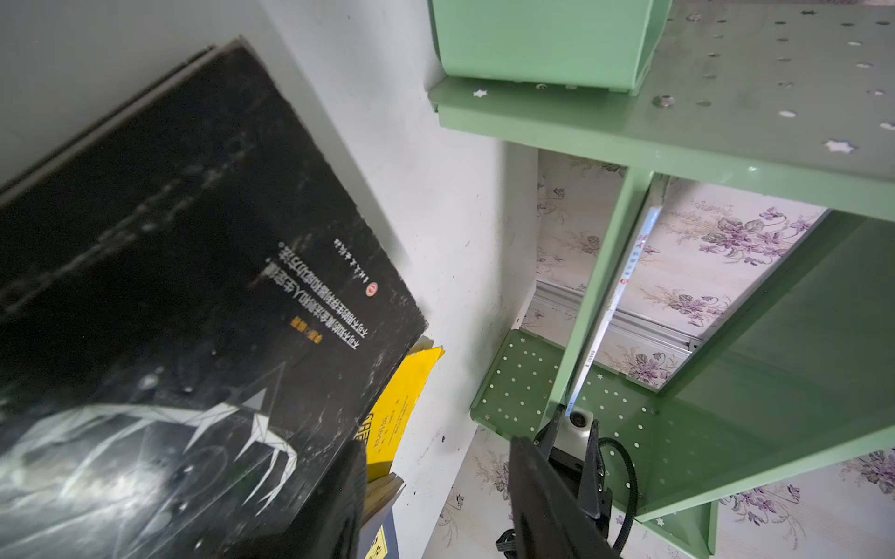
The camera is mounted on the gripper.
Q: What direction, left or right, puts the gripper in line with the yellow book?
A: Left.
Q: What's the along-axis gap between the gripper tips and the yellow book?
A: 4.0in.
